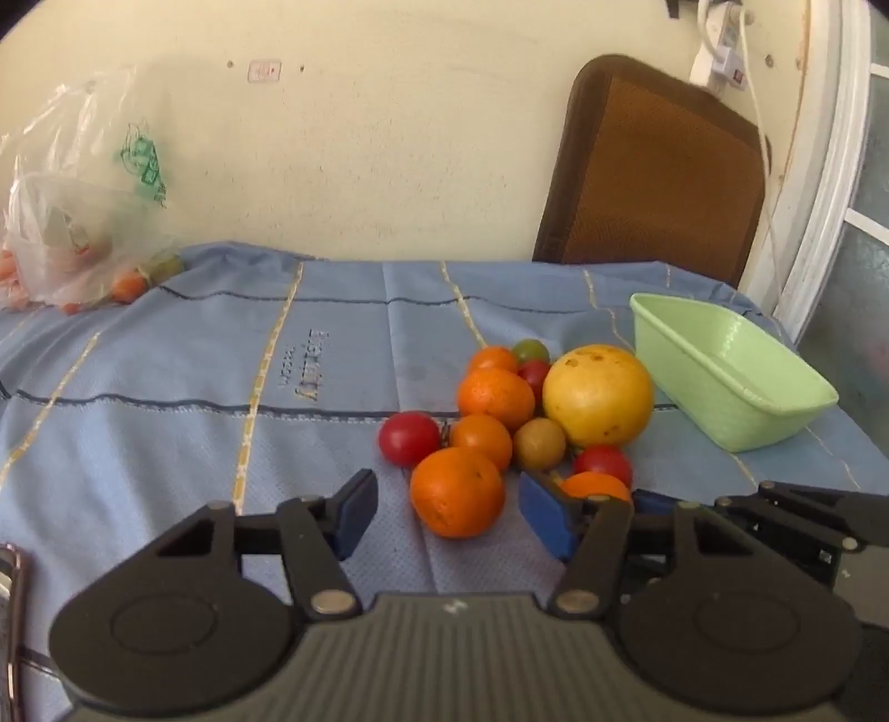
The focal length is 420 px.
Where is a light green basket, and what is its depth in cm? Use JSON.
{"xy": [745, 399], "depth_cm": 21.2}
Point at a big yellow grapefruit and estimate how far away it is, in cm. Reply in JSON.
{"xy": [597, 389], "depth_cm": 19.7}
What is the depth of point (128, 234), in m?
0.294
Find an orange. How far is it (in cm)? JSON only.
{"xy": [458, 495], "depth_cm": 14.1}
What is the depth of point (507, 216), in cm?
44.5
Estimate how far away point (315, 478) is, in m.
0.180
